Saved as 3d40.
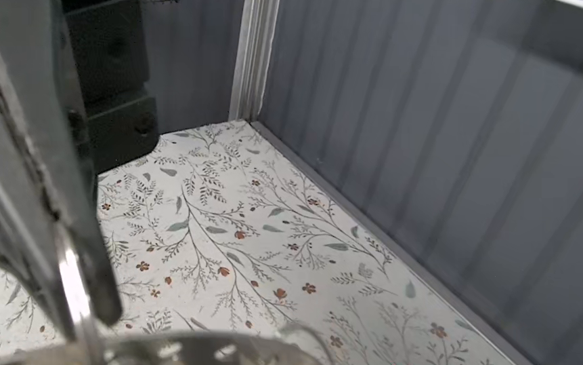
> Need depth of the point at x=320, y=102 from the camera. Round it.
Somewhere near 32 inches.
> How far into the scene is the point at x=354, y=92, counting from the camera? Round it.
30 inches from the camera.
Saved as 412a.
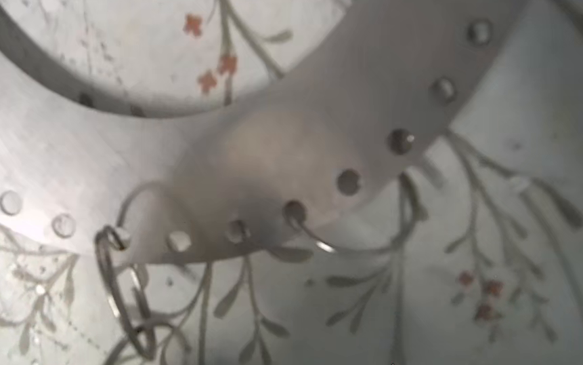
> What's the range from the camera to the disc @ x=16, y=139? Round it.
I'd say 3 inches.
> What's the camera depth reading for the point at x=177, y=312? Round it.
The camera is 4 inches from the point at x=177, y=312.
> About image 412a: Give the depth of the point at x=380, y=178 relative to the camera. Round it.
It's 4 inches away.
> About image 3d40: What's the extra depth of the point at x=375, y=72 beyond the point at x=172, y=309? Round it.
Just about 8 inches.
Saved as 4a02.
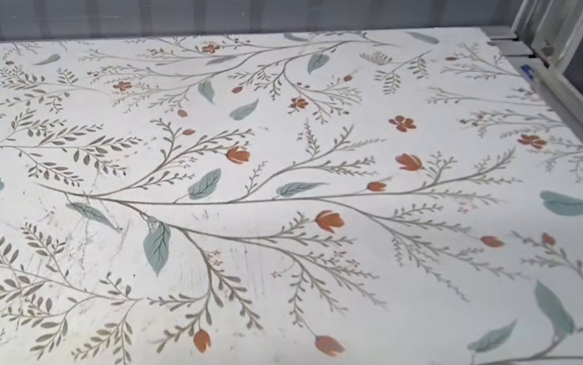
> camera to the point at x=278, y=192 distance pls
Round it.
Close to 11 inches.
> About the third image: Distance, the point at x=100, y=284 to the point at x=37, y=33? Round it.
Close to 14 inches.
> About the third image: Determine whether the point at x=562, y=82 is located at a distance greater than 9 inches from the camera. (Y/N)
Y
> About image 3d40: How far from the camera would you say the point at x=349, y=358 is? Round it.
21 inches from the camera.
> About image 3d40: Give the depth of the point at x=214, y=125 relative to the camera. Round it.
I'd say 35 inches.
